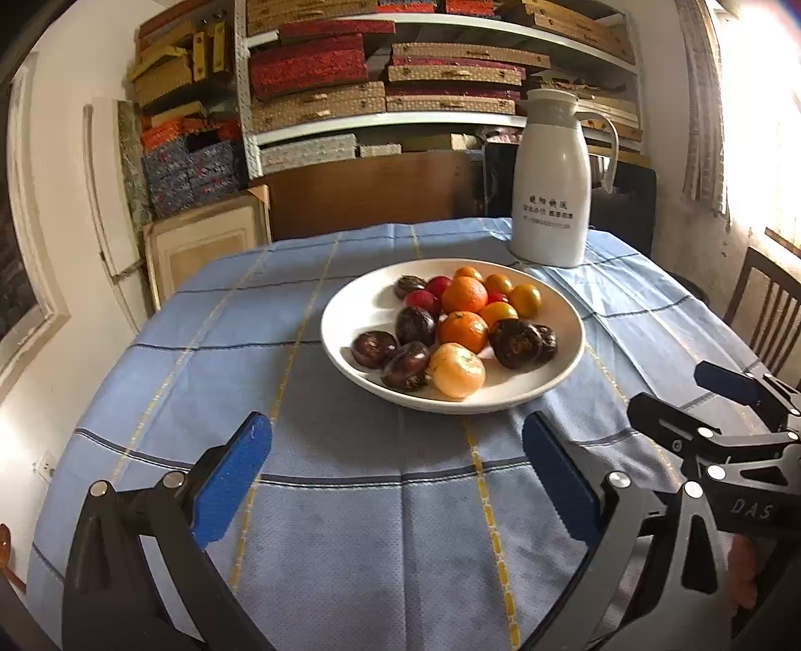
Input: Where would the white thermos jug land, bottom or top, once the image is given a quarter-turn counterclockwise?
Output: Top
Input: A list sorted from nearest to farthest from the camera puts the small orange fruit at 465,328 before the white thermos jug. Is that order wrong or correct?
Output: Correct
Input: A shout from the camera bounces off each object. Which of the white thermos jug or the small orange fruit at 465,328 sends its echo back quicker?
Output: The small orange fruit
